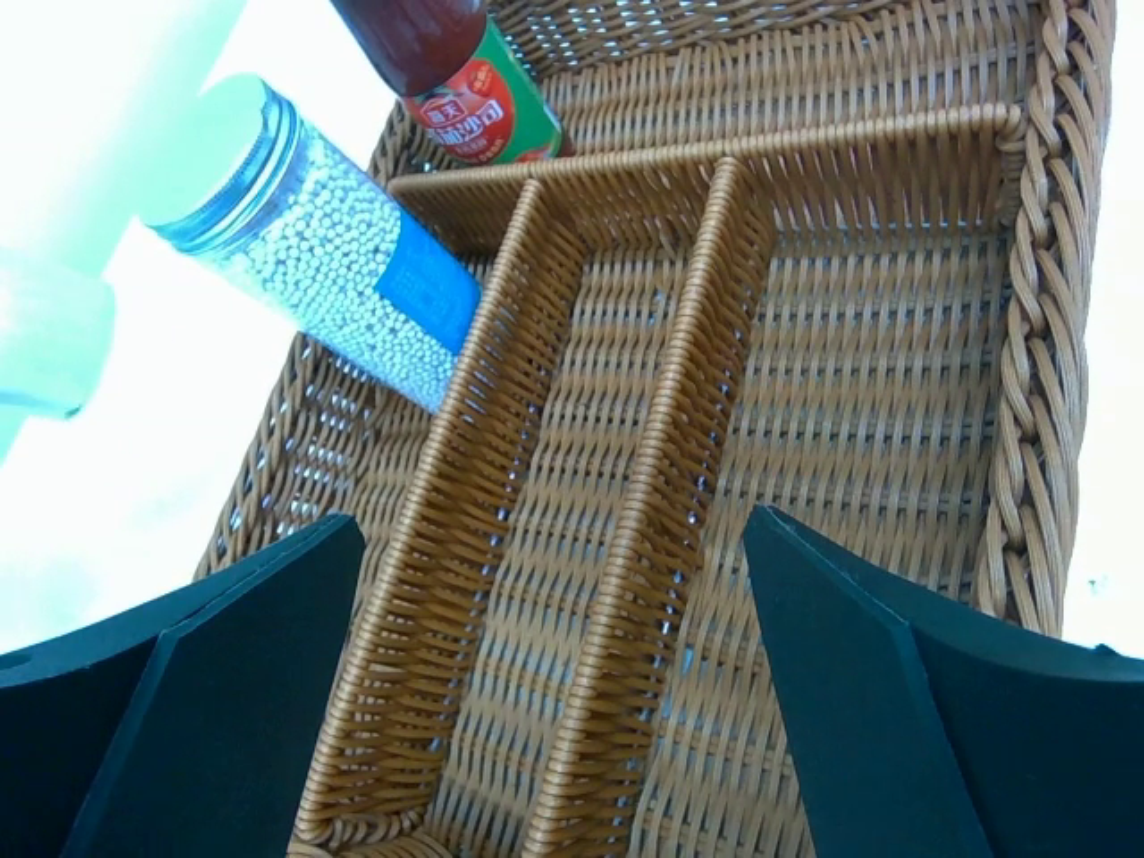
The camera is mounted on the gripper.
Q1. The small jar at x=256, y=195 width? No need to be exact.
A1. Approximately 5 cm

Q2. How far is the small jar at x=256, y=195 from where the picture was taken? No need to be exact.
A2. Approximately 20 cm

